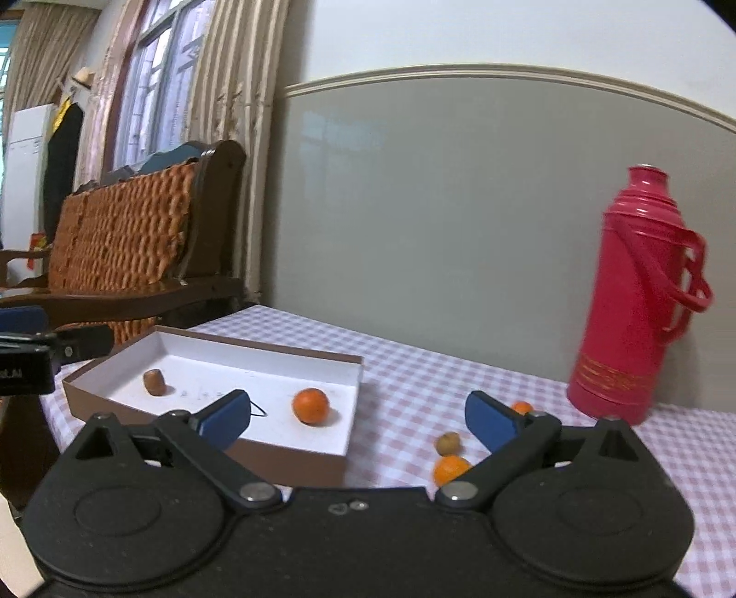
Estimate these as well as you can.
more remote of the red flask located at 630,299 and the wooden sofa located at 138,239 = the wooden sofa
nearer of the spot at 155,112 and the spot at 536,377 = the spot at 536,377
farther of the spot at 467,393 and the checked tablecloth located at 414,359 = the checked tablecloth located at 414,359
